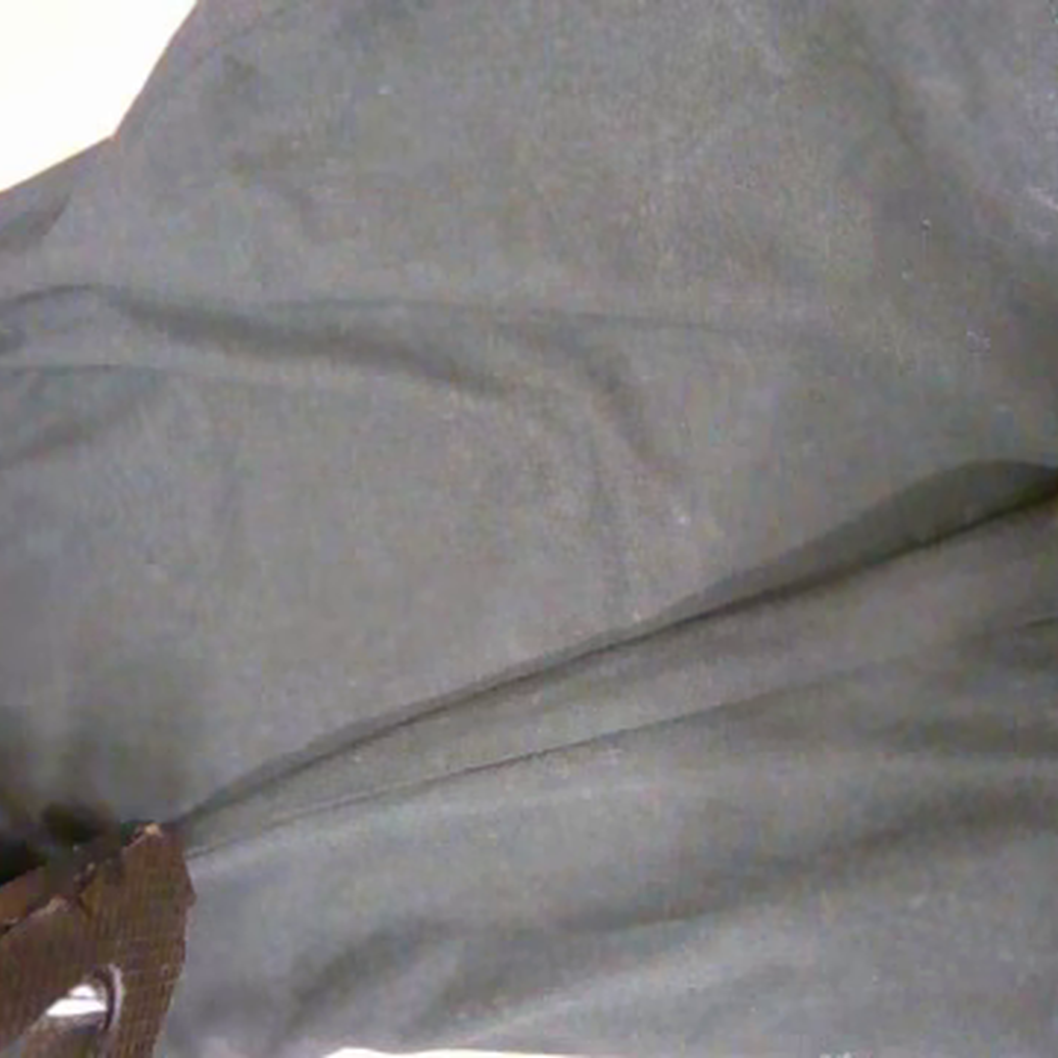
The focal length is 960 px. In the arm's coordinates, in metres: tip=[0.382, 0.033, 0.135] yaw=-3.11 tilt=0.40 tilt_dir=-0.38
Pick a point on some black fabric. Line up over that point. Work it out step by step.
Black fabric: pixel (583, 480)
Spot straight below the gripper: (857, 521)
Error right in the picture: about -0.071 m
Error up in the picture: about 0.003 m
Picture right, in the arm's axes = (cos(yaw), sin(yaw)) = (cos(-3.11), sin(-3.11)) = (-1.000, -0.032)
Picture up, in the arm's axes = (-sin(yaw), cos(yaw)) = (0.032, -1.000)
Move = error right * picture right + error up * picture up = -0.071 * (-1.000, -0.032) + 0.003 * (0.032, -1.000) = (0.071, -0.001) m
Target = tip + move = (0.382, 0.033) + (0.071, -0.001) = (0.453, 0.032) m
Length of the move = sqrt(0.071^2 + (-0.001)^2) = 0.071 m
Lined up already (within 0.02 m)? 0.071 >= 0.02, so no
